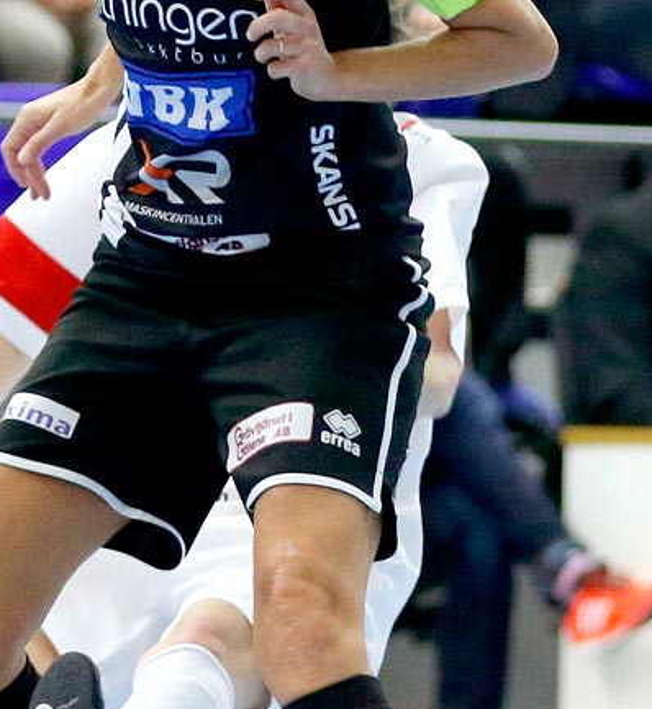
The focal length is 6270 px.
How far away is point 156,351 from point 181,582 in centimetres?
243

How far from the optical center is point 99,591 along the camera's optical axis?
379 inches

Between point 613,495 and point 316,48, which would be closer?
point 316,48

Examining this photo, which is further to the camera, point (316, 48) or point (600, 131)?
point (600, 131)

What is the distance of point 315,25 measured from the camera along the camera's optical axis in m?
6.73

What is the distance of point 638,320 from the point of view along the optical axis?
15795 millimetres

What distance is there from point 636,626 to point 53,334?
7.83 metres

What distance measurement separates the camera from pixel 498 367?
53.8ft

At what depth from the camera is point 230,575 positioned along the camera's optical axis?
9.24m

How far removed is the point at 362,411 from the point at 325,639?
0.32 metres

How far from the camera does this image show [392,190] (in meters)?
7.20

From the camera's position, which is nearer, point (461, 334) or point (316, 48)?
point (316, 48)

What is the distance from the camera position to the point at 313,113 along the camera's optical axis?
706 centimetres

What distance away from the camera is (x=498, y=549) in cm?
1538

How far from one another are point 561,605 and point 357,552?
8.43m

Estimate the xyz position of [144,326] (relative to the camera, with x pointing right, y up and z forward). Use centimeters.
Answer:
(-21, 3, 722)

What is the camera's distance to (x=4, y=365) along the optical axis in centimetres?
791

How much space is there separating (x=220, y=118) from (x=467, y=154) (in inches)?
90.5

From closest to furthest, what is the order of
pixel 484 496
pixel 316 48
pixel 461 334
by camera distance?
pixel 316 48
pixel 461 334
pixel 484 496

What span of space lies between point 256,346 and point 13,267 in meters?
1.08

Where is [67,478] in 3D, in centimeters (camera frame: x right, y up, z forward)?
(-29, -14, 712)

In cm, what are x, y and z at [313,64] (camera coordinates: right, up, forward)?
(-1, 31, 672)

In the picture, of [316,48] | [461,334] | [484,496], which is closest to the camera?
[316,48]
